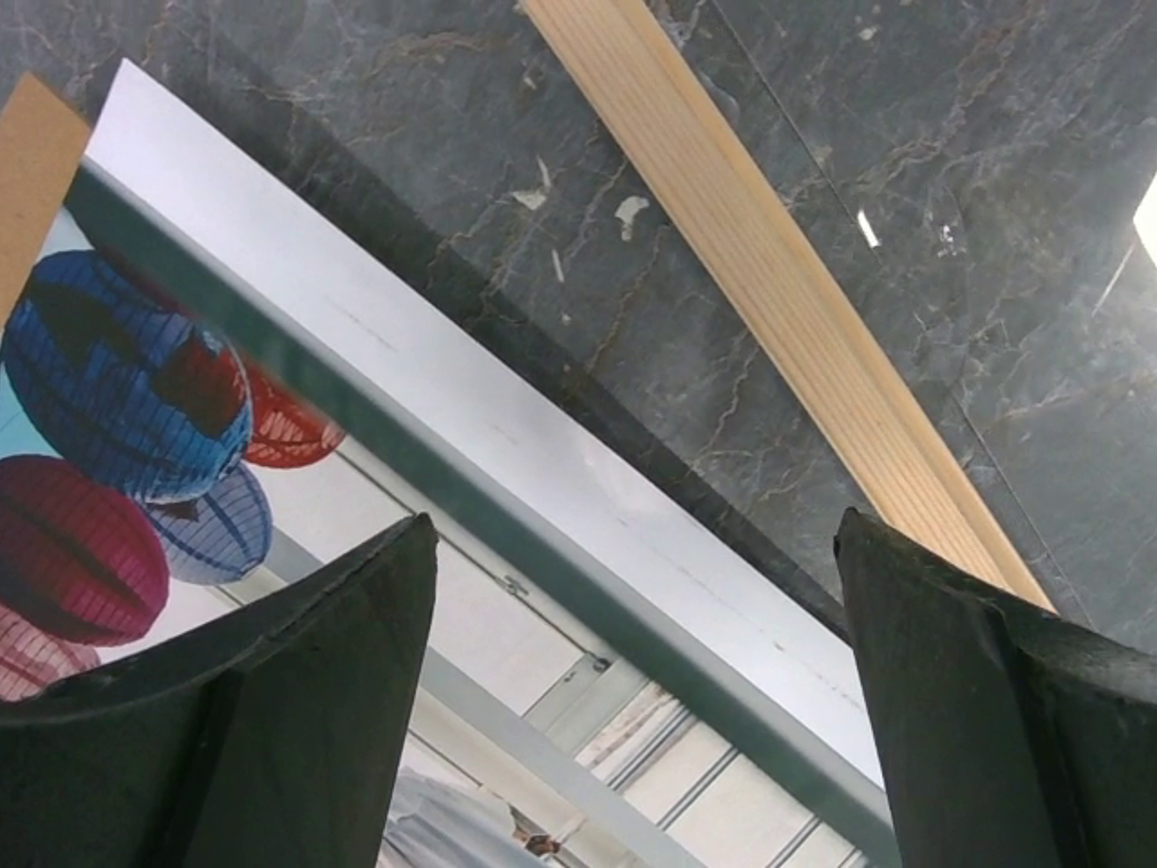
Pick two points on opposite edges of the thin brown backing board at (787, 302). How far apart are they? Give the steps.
True size ≈ 2.2 cm
Edge pixels: (751, 328), (829, 273)
Size in pixels = √((829 - 751)² + (328 - 273)²) = 95 px
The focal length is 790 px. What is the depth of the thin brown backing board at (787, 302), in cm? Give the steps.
Depth = focal length × true size / size in pixels = 790 × 2.2 / 95 = 18.3 cm
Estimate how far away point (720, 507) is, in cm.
20.7
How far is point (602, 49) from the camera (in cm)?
17.7
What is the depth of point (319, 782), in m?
0.094
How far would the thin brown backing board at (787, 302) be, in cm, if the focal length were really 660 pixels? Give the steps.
Depth = focal length × true size / size in pixels = 660 × 2.2 / 95 = 15.3 cm
